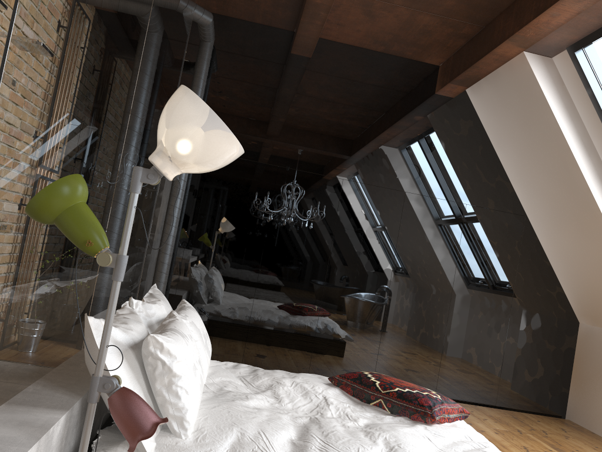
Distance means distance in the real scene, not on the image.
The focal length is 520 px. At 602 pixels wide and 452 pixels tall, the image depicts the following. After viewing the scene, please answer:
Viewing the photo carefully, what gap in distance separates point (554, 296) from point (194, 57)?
443 centimetres

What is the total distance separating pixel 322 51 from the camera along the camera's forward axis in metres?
5.26

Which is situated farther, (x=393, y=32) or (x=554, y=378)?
(x=554, y=378)

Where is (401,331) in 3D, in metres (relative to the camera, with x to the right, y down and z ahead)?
(1.01, 1.06, 5.26)

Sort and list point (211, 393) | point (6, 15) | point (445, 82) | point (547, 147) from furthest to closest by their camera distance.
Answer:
point (445, 82)
point (547, 147)
point (6, 15)
point (211, 393)

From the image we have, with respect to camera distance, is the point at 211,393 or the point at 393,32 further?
the point at 393,32

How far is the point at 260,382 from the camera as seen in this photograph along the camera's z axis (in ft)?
9.96

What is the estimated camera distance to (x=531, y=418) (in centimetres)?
517

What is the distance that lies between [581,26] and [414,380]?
3.47 m

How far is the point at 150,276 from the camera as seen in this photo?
16.3 ft

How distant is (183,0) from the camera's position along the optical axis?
3646 mm

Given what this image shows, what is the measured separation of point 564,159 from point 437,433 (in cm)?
295

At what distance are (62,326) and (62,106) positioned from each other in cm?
100

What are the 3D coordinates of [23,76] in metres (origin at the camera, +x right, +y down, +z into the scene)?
(-0.77, -0.42, 1.45)

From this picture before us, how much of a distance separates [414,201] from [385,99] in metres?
1.08

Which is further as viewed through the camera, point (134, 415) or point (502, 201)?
point (502, 201)

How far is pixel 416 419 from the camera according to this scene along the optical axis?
2.82 meters

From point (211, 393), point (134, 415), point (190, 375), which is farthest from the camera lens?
point (211, 393)

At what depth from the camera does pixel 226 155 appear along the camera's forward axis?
1.47m

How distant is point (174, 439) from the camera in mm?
1940

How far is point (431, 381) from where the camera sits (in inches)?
208

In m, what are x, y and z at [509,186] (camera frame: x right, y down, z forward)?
(2.19, -0.42, 5.47)

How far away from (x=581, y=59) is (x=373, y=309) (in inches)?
112
